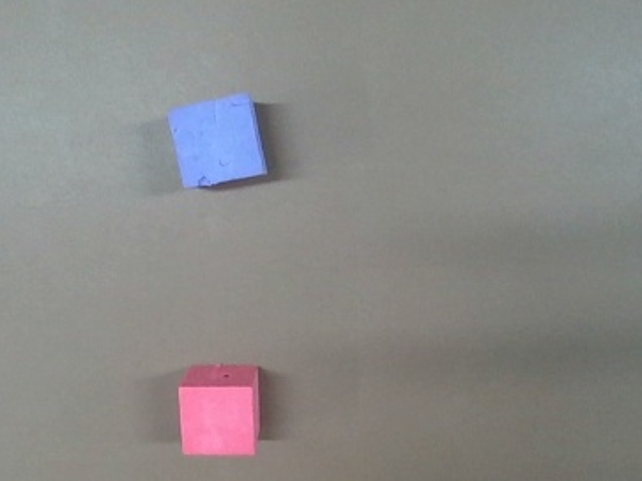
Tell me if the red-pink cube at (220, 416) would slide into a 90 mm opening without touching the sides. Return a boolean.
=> True
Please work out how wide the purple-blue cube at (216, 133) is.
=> Around 62 mm, I'd say.
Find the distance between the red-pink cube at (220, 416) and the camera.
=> The red-pink cube at (220, 416) sits about 556 mm away.
